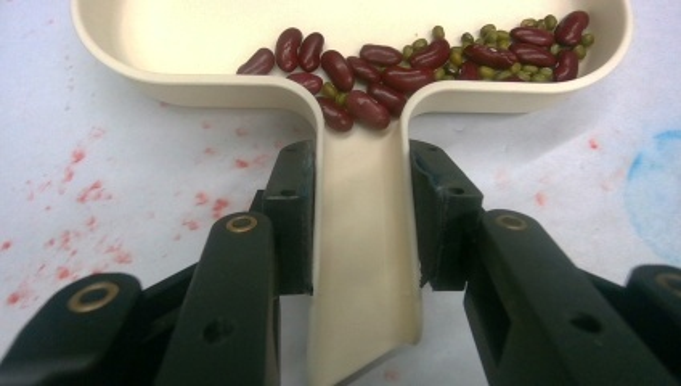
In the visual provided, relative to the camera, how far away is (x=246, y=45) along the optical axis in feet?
0.391

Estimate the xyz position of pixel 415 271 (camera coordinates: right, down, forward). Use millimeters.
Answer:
(20, 21, 94)

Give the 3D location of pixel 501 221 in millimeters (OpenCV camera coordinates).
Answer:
(33, 6, 72)

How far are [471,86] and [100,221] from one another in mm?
124

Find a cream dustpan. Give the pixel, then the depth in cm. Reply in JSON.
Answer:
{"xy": [363, 235], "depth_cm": 10.1}

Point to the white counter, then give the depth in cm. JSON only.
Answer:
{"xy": [121, 161], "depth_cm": 12.0}

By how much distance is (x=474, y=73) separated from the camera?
111 mm

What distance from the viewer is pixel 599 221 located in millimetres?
116

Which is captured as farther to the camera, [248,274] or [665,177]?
[665,177]

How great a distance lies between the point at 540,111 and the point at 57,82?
17.6cm

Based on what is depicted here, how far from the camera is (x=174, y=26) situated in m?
0.120

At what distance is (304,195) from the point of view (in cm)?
7.3

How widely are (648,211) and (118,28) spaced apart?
0.188 m

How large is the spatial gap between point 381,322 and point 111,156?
10.6 cm

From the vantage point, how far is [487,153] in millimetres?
120

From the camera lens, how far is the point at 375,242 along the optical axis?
100 mm

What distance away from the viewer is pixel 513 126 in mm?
123

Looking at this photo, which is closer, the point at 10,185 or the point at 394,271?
the point at 394,271

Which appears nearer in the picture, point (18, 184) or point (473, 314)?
point (473, 314)
